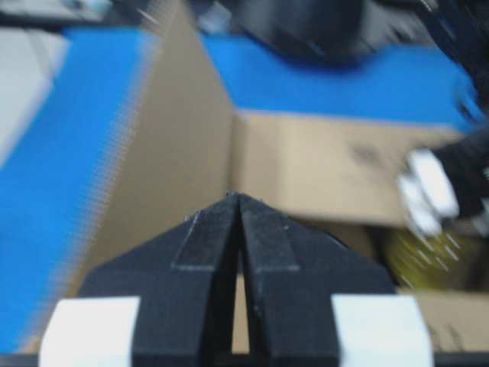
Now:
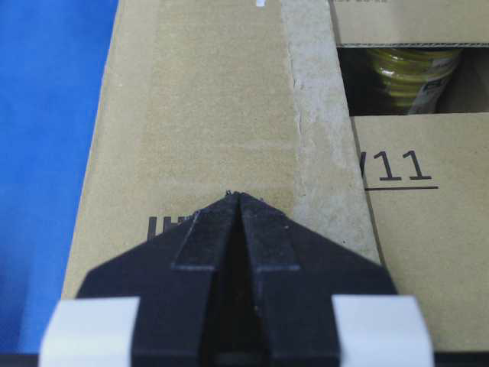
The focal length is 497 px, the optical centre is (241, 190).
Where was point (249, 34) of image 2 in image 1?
hidden
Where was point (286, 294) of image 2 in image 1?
on the gripper
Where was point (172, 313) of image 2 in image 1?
on the gripper
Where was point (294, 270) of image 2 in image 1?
on the gripper
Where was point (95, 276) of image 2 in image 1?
on the gripper
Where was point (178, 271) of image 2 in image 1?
on the gripper
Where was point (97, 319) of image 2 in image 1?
on the gripper
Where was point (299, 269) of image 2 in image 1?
on the gripper
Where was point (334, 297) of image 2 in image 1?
on the gripper
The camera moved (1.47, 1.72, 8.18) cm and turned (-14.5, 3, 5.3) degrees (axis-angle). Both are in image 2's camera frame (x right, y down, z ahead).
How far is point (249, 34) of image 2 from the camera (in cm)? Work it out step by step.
Match in image 1: hidden, so can't triangulate
Depth ≈ 21.4 cm
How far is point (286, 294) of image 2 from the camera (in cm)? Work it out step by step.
Match in image 1: it moves with the camera, so can't triangulate
Depth ≈ 8.0 cm
